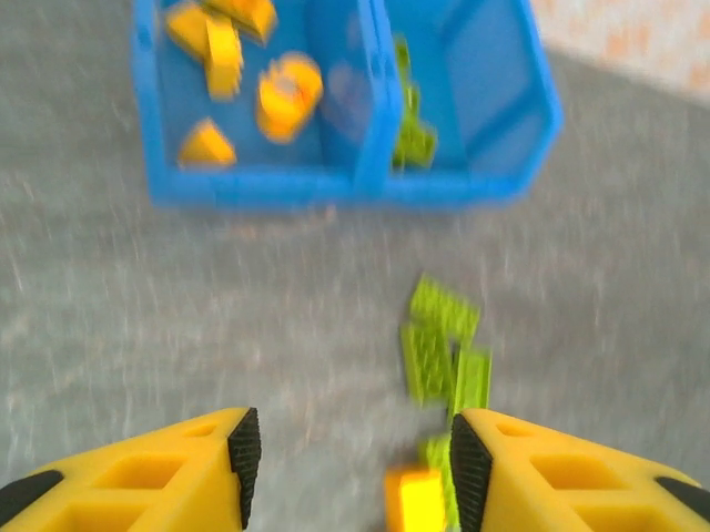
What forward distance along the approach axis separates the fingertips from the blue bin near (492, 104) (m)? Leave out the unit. 0.359
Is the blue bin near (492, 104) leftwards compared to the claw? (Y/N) N.
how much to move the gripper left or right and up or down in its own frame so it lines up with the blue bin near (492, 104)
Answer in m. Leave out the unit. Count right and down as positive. (0.125, -0.032)
